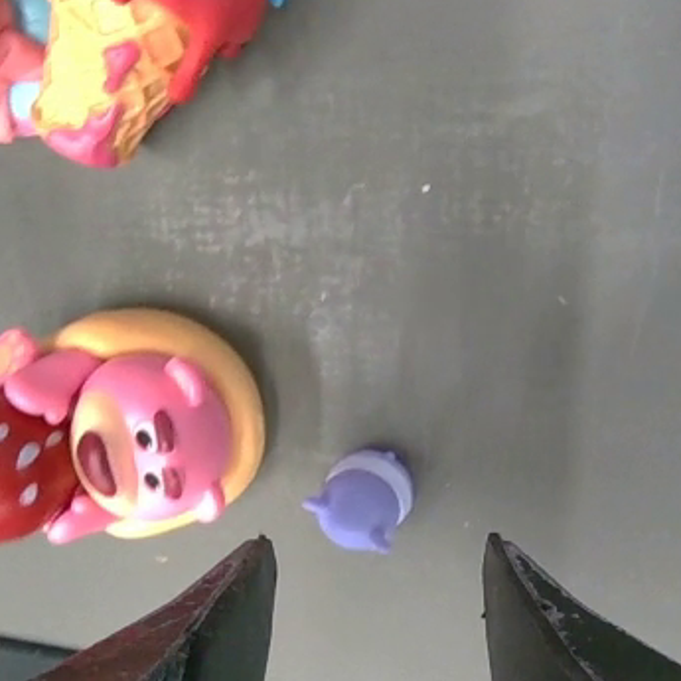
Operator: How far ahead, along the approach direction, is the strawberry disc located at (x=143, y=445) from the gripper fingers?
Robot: about 2.1 centimeters
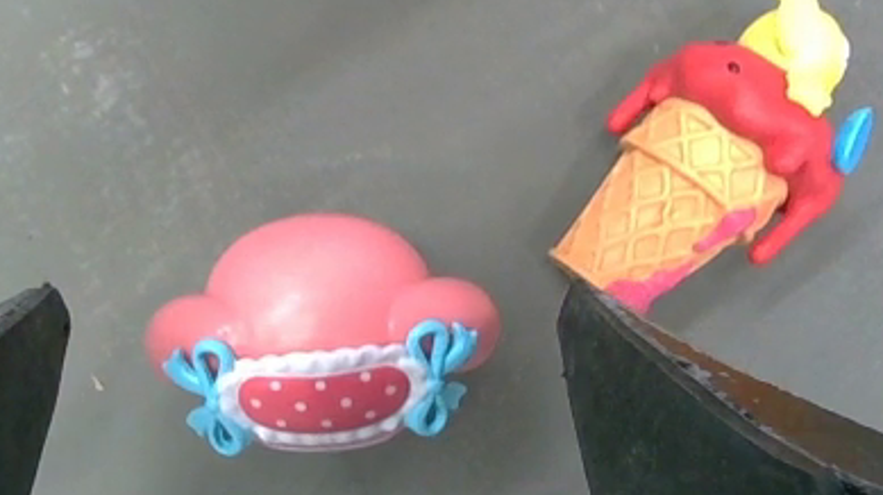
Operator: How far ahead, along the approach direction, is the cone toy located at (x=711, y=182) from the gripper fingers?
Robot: about 2.5 centimeters
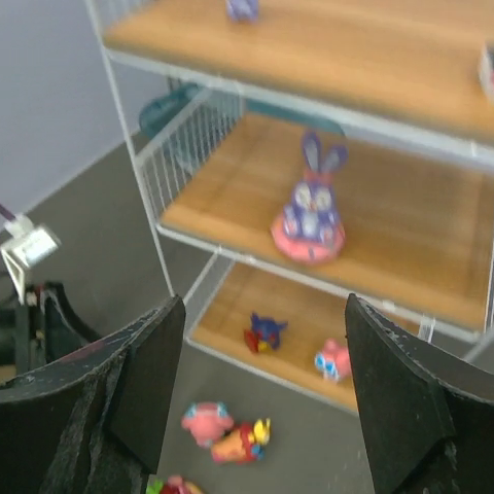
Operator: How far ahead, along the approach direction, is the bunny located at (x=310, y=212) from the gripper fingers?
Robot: about 15.9 centimeters
